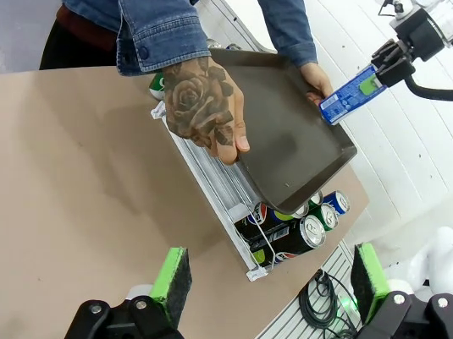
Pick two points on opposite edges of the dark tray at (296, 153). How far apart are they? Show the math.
Physical size ≈ 30.6 cm
Edge pixels: (216, 50), (320, 187)
Apparent size = sqrt((320 - 216)^2 + (187 - 50)^2) = 172 px
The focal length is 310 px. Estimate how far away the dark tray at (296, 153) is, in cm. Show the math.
Depth = focal length * physical size / apparent size = 310 * 30.6 / 172 = 55.2 cm
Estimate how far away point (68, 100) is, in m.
0.48
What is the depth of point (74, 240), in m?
0.38
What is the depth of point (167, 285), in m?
0.11
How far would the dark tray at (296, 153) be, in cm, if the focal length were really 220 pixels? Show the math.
Depth = focal length * physical size / apparent size = 220 * 30.6 / 172 = 39.1 cm
